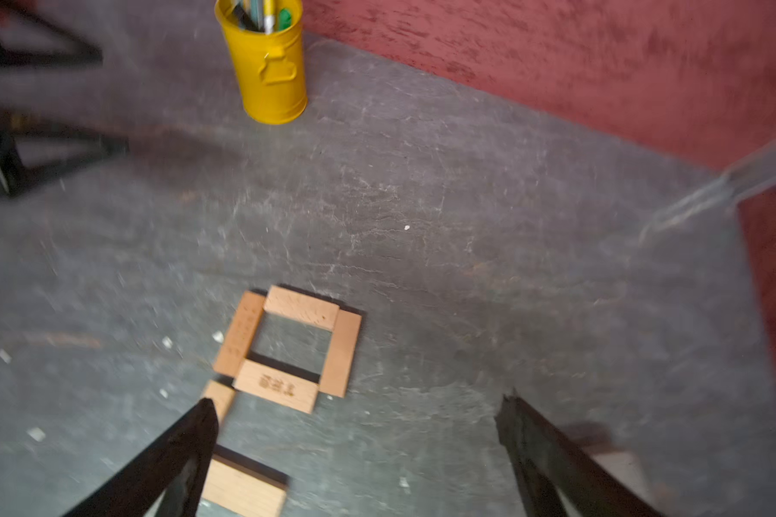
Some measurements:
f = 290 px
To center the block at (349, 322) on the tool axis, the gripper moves 0.01 meters to the left and 0.10 meters down.
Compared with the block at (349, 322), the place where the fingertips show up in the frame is lower.
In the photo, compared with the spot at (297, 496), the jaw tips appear higher.
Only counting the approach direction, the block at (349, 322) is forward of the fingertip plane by 0.17 meters.
